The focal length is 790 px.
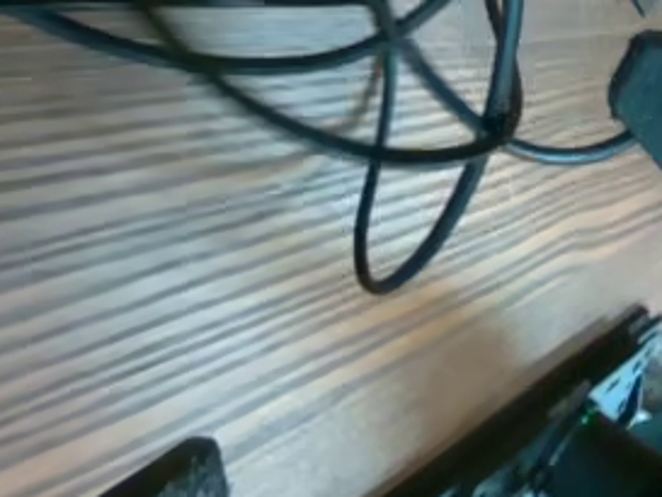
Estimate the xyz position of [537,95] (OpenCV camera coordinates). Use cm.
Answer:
(8.3, -6.2, 30.8)

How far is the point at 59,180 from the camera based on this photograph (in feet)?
0.618

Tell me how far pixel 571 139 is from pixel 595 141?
2.3cm

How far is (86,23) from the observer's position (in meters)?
0.173

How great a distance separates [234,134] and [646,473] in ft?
1.104

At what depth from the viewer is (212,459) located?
0.096 meters

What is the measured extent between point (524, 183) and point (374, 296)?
0.091 m

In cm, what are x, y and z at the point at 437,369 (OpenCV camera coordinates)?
(5.1, 5.6, 36.7)

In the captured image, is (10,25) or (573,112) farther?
(573,112)

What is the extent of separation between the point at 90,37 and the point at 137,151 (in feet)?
0.104

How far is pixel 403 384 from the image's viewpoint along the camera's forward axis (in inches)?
13.72

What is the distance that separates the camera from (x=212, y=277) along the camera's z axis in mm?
236

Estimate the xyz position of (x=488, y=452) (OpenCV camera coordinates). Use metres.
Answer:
(0.086, 0.110, 0.422)

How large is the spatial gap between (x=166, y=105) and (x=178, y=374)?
3.43 inches

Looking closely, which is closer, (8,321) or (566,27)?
(8,321)

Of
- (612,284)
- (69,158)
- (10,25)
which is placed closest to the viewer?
(10,25)

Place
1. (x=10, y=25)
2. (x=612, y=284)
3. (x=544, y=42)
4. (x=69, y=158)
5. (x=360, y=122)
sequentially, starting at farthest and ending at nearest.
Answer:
(x=612, y=284) > (x=544, y=42) > (x=360, y=122) > (x=69, y=158) > (x=10, y=25)

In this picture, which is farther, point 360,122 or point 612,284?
point 612,284

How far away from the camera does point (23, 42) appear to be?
167 mm

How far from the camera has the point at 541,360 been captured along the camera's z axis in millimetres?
460

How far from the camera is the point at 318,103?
0.229 metres

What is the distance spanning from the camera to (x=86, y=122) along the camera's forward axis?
7.28 inches
